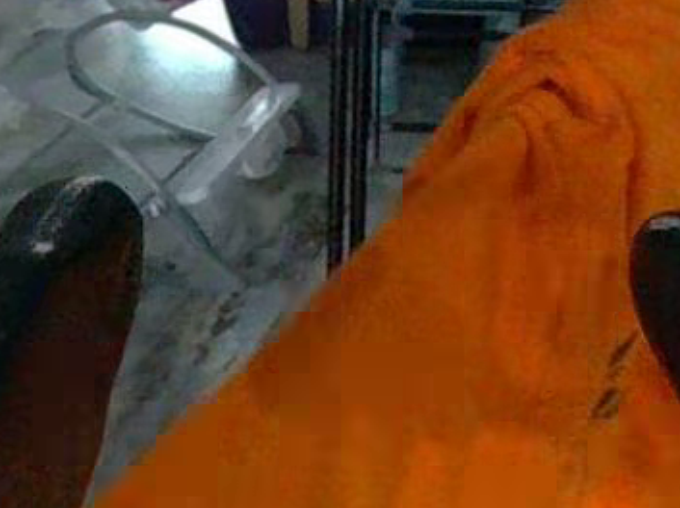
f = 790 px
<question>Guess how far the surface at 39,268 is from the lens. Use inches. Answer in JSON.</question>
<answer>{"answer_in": 2.9}</answer>
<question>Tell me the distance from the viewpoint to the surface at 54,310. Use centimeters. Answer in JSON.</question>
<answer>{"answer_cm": 7.4}</answer>
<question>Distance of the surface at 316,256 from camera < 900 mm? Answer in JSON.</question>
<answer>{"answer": false}</answer>
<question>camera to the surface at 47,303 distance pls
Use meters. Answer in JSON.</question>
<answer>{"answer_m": 0.072}</answer>
